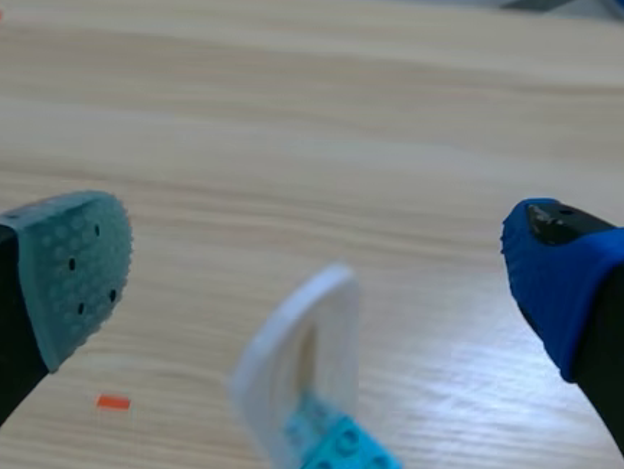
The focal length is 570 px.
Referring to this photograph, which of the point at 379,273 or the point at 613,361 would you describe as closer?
the point at 613,361

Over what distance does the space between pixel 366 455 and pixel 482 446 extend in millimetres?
58

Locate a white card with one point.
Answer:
[309, 364]

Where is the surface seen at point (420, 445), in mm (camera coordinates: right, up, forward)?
(49, -95, 256)

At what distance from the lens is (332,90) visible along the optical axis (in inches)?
14.94

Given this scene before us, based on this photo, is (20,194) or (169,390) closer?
(169,390)

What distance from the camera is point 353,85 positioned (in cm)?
38.0

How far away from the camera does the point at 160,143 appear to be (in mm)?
364

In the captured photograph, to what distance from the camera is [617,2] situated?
1.177 m

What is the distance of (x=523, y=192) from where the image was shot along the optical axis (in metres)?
0.324

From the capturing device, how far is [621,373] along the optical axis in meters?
0.086

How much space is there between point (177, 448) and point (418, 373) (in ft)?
0.378

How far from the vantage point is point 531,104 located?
1.184 feet

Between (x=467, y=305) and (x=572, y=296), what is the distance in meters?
0.199

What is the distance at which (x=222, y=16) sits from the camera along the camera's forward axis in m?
0.429

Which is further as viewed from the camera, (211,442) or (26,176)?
(26,176)

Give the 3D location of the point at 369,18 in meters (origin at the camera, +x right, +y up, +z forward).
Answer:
(0.044, 0.164, 0.417)

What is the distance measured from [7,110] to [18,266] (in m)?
0.340
